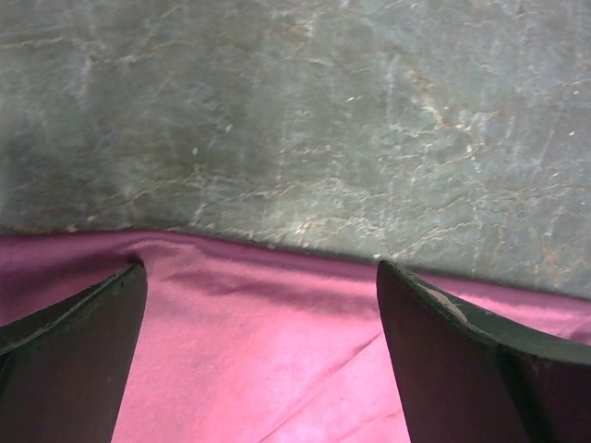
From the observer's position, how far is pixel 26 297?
5.07 inches

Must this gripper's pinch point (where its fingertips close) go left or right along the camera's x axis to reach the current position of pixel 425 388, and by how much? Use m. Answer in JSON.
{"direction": "right", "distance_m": 0.048}

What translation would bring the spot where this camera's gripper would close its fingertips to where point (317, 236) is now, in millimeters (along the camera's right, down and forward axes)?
(23, -12, 39)

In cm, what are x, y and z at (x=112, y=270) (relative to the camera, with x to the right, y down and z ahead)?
(-6.7, 1.8, 14.1)

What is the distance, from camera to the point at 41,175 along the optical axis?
12.3 centimetres

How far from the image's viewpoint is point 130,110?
0.431 ft

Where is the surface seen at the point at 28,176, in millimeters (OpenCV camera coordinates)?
(-86, -14, 121)

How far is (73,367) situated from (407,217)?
0.564 ft

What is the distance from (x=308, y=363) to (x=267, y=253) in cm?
7.1

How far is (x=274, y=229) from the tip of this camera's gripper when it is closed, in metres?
0.031

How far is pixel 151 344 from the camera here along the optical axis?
0.524 feet

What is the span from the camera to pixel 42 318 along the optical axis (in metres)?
0.089

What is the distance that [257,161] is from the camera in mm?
161

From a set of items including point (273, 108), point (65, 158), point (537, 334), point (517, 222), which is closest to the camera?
point (537, 334)

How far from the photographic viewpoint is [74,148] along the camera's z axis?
0.126 metres

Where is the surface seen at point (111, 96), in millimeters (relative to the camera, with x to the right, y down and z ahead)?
(-61, -41, 127)

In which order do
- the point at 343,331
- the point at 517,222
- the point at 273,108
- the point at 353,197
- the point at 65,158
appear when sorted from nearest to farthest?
1. the point at 65,158
2. the point at 273,108
3. the point at 353,197
4. the point at 343,331
5. the point at 517,222

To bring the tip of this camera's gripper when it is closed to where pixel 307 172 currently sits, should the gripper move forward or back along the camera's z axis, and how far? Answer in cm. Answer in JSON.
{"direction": "forward", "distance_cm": 2.6}

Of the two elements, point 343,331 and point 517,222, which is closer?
point 343,331

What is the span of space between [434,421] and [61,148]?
0.443 feet

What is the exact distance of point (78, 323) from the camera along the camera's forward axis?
9.0 centimetres

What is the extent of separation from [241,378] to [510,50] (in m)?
0.218

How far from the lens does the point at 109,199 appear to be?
5.35 inches

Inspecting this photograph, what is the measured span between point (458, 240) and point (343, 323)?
0.087 meters

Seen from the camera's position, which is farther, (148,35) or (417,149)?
(417,149)

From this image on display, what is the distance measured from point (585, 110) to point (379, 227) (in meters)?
0.175

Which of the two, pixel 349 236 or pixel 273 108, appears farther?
pixel 349 236
